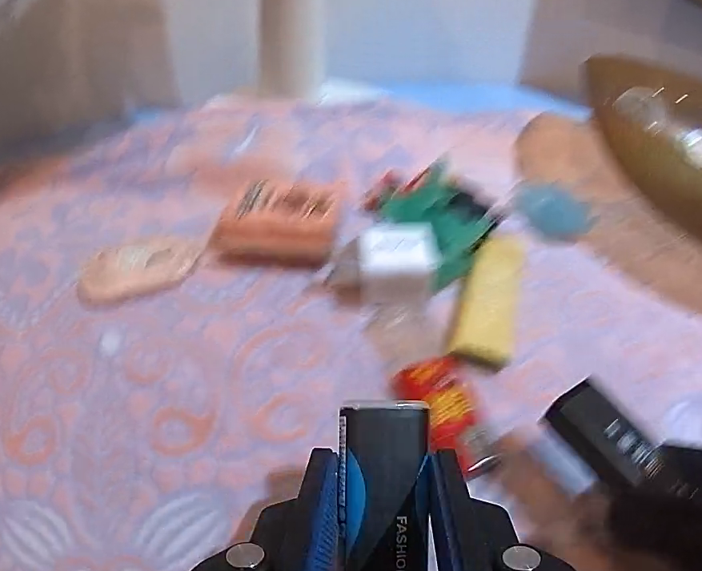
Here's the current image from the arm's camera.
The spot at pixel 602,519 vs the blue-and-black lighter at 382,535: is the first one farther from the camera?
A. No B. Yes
B
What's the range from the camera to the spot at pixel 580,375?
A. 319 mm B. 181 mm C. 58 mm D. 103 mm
B
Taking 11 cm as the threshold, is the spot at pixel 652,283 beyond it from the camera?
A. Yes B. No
A
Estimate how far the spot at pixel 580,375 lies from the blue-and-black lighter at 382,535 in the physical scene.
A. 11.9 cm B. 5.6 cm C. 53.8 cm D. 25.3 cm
A
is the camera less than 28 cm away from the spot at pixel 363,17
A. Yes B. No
B
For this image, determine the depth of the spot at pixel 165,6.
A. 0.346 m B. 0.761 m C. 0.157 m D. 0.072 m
A
